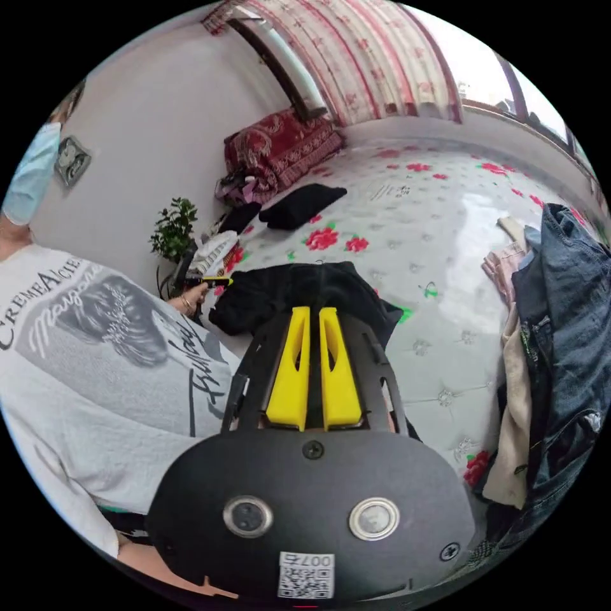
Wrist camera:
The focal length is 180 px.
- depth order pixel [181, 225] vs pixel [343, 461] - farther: Pixel [181, 225]
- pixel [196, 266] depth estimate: 773 mm
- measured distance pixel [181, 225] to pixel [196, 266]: 485 mm
